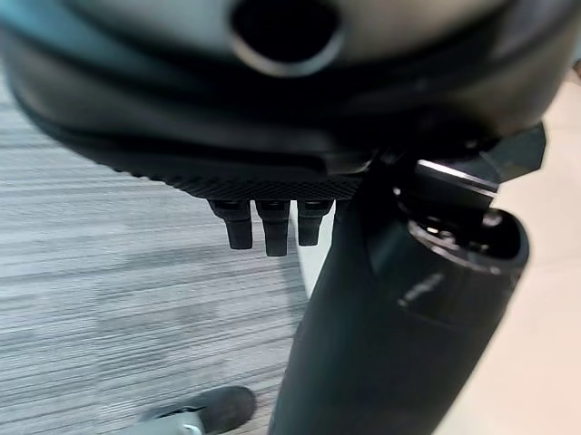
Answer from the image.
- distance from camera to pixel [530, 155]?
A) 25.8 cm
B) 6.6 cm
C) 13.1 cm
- B)
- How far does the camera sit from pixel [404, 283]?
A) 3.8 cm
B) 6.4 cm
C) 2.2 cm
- B)
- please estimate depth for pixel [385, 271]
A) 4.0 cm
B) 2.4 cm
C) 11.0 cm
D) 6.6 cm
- D)
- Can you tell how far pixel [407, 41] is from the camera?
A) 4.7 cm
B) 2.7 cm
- A)
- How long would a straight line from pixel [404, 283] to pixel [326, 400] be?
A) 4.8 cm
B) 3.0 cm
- A)
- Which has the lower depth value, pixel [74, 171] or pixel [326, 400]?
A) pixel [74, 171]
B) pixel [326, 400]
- B)
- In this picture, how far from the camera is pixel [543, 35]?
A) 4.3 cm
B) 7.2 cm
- A)
